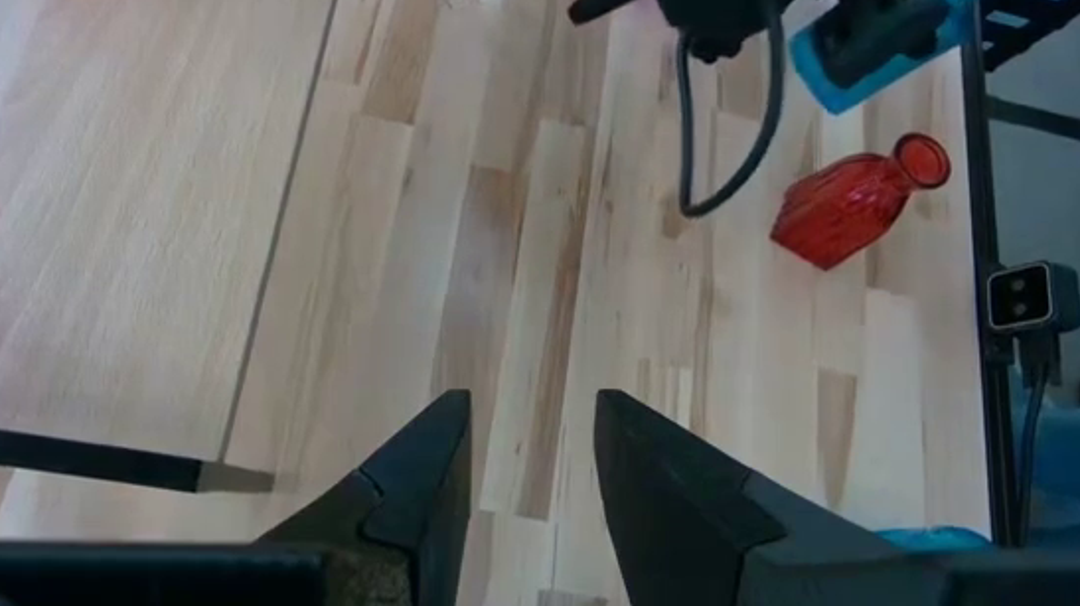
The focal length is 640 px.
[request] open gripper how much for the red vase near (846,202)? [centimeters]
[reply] about 5.5 centimeters
